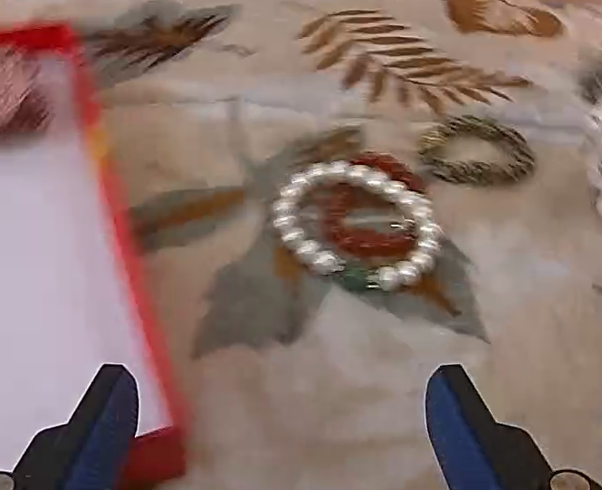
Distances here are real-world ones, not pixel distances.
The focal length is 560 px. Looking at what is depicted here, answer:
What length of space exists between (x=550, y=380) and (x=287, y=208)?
4.93 inches

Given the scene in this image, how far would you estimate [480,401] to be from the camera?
0.100 m

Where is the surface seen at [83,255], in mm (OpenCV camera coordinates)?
(-79, 4, 193)

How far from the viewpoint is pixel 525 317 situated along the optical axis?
0.681ft

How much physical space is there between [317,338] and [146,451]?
8.0cm

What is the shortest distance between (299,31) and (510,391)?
28.1 cm

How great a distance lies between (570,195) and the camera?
27.3 cm

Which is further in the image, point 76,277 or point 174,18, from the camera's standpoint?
point 174,18

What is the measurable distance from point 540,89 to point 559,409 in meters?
0.255

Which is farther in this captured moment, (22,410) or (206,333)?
(206,333)

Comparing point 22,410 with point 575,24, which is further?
point 575,24

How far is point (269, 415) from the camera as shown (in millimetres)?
163

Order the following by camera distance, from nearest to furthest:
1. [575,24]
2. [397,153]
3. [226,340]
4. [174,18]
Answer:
[226,340], [397,153], [174,18], [575,24]

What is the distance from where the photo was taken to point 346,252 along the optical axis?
0.726 feet

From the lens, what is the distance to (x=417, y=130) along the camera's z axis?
293mm

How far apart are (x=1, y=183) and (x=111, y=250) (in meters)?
0.066

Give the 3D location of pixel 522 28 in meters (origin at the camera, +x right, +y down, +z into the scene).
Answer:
(0.199, -0.191, 0.440)

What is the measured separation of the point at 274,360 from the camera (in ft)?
0.586

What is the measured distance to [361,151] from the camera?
272 millimetres

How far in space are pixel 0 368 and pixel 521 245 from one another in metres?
0.216

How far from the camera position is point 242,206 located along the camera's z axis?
0.760ft

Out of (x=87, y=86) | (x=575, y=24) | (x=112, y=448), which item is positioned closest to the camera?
(x=112, y=448)

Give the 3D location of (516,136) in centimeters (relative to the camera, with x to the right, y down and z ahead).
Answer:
(12.4, -6.2, 30.0)
